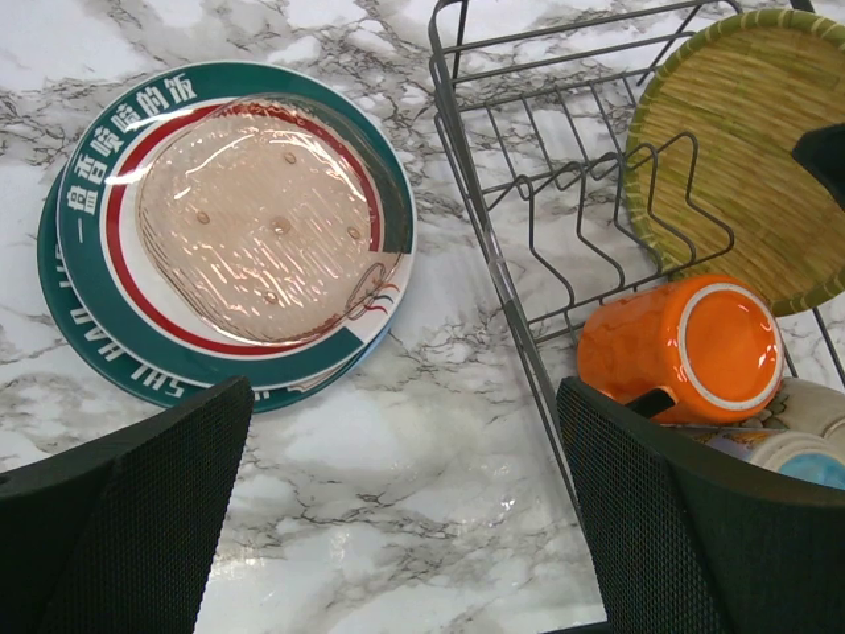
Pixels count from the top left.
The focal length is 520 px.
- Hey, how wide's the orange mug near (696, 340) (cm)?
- ~7.7 cm
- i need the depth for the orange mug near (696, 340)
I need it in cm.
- ~27.5 cm
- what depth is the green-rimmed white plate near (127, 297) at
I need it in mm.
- ~288 mm
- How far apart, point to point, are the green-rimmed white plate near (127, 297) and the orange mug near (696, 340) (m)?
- ~0.314 m
